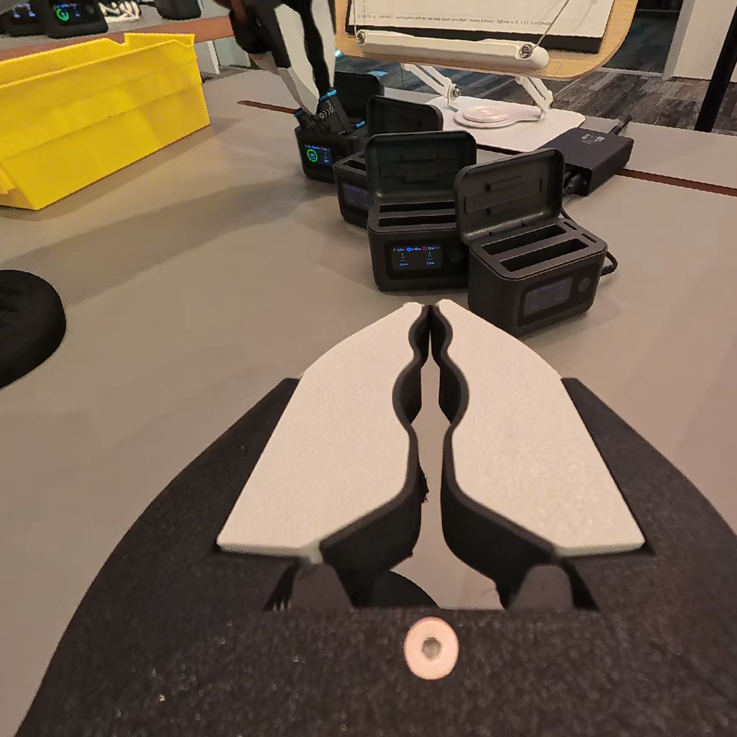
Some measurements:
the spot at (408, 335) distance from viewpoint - 109 mm
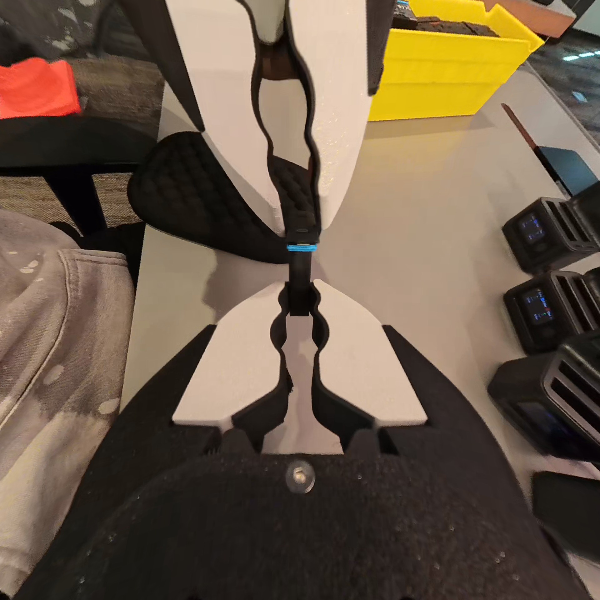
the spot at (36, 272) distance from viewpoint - 184 mm
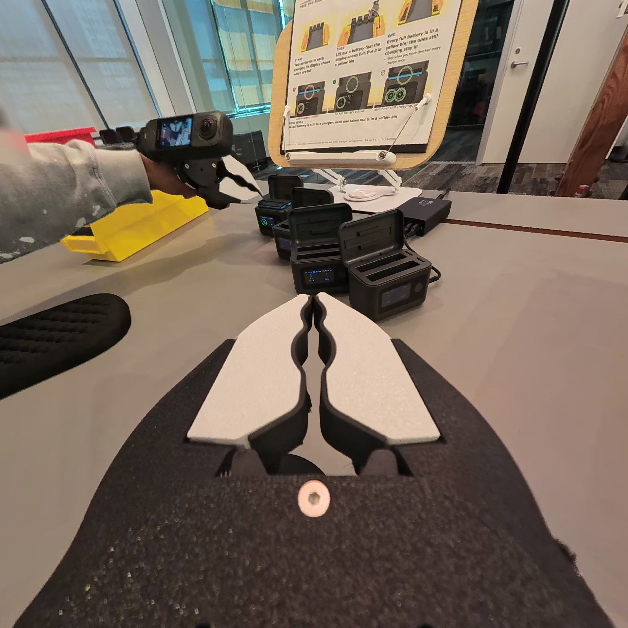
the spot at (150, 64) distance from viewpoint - 3306 mm
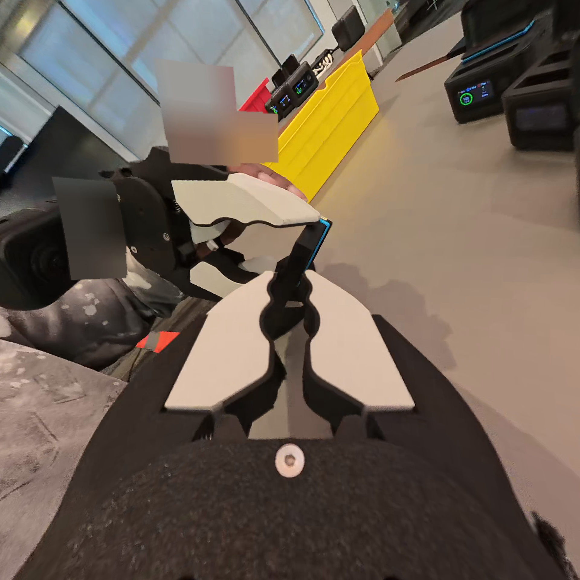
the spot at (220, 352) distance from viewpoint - 79 mm
